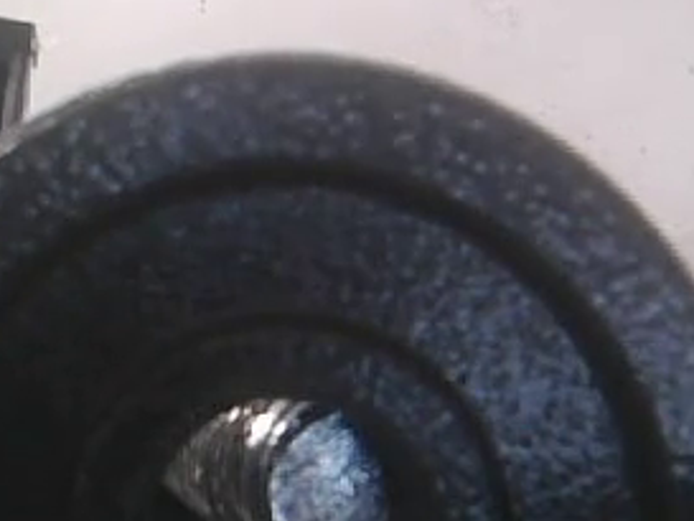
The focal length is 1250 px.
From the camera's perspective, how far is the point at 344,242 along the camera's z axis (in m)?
0.10

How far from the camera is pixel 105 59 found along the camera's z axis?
447 mm

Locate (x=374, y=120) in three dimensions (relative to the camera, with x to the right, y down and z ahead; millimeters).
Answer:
(2, -11, 98)

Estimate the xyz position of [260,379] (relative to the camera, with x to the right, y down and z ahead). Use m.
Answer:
(-0.007, 0.010, 0.099)

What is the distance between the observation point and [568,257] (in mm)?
101

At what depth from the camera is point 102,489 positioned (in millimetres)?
97

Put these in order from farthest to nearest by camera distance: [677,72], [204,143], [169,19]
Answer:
[169,19] > [677,72] > [204,143]

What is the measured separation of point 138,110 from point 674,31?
0.791 feet

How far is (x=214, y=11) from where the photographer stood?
41.5 cm

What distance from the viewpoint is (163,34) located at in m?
0.43

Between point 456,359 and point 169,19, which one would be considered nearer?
point 456,359

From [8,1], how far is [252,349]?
42.7cm

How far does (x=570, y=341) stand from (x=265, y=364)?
24 millimetres

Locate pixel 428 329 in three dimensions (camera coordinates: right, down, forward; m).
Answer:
(0.006, 0.005, 0.100)

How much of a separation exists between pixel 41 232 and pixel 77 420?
1.5 cm

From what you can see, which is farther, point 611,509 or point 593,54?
point 593,54

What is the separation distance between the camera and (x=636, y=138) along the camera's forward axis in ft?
1.03

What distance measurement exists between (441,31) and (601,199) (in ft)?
0.86

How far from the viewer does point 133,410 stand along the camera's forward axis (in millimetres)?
98

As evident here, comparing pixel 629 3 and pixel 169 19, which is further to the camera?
pixel 169 19

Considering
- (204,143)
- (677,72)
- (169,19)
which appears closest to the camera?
(204,143)

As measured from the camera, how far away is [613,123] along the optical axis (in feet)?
1.04
